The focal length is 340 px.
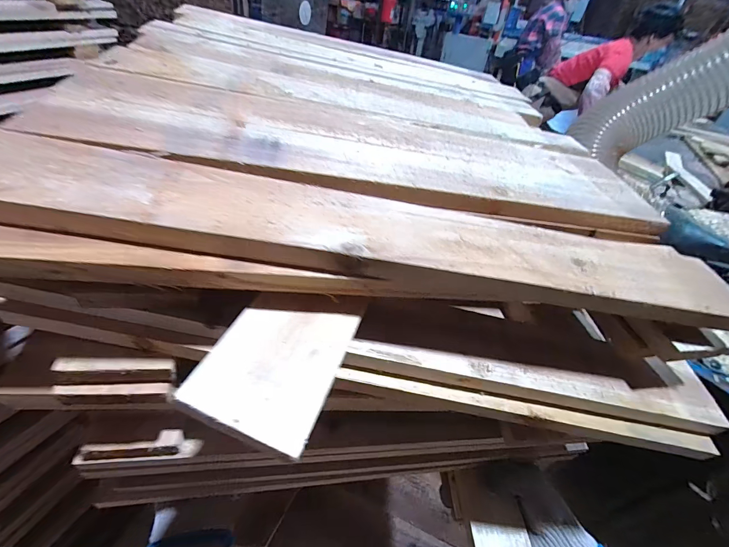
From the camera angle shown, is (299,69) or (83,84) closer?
(83,84)

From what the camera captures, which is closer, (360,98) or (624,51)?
(360,98)

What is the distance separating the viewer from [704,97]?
67.4 centimetres

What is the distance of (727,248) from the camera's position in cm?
64.0

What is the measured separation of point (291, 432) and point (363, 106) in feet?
0.998

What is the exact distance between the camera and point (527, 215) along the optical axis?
276mm

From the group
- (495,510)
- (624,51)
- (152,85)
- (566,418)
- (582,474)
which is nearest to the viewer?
(566,418)

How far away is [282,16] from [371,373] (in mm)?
2652

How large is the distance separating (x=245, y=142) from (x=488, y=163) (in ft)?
0.678

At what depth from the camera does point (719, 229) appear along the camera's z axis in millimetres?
676

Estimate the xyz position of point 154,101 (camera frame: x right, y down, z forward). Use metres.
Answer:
(-0.152, -0.124, 0.243)

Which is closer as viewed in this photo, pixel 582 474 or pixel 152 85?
pixel 152 85

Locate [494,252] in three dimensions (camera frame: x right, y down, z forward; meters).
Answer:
(0.079, -0.012, 0.207)

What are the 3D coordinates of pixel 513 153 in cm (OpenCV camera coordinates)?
(14.8, -11.9, 33.8)

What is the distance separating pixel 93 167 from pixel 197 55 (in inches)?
8.77

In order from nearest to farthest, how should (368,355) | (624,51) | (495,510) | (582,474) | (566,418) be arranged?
(368,355)
(566,418)
(495,510)
(582,474)
(624,51)

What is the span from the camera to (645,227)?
301 mm

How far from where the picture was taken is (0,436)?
31.9 centimetres

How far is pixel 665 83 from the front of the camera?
686 mm

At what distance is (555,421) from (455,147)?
23.7cm

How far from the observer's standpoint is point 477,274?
19.0 centimetres

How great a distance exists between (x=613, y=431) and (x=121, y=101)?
41.6 centimetres

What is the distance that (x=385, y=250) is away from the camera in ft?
0.608
